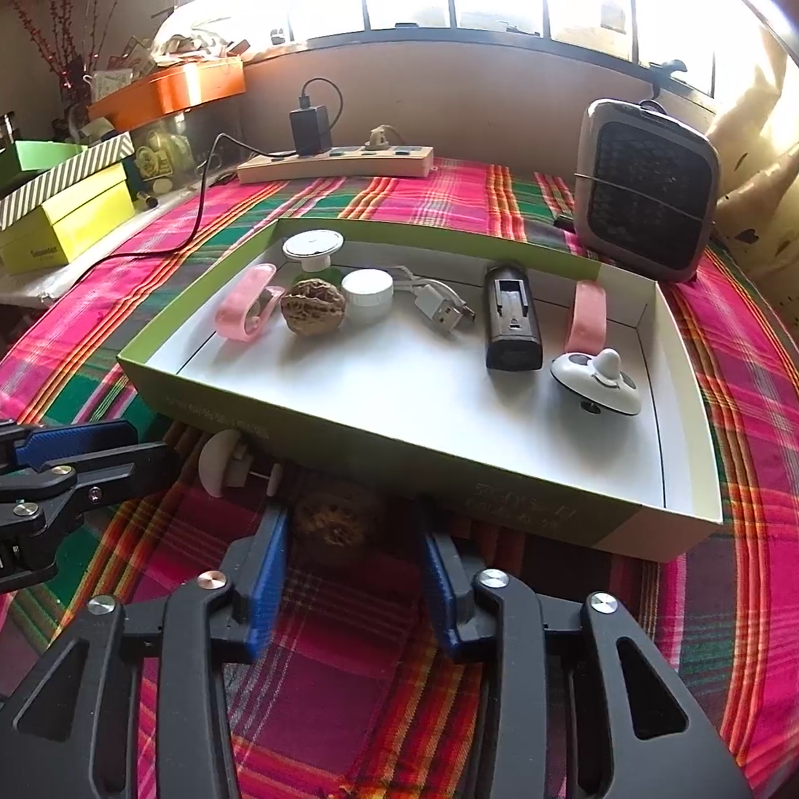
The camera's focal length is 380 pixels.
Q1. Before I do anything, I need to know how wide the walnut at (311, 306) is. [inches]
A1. roughly 1.2 inches

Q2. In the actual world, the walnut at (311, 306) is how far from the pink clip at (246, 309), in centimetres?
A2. About 3.4 centimetres.

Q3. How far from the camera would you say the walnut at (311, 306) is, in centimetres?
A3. I'd say 17.4 centimetres.

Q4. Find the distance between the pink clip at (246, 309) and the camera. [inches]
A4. Maybe 7.0 inches.

